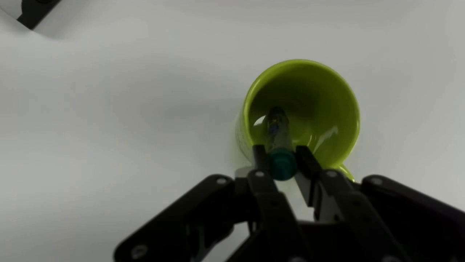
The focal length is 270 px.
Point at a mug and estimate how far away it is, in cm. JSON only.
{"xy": [299, 86], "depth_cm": 23.8}
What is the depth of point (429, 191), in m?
0.286
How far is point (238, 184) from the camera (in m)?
0.128
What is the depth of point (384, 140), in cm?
28.9
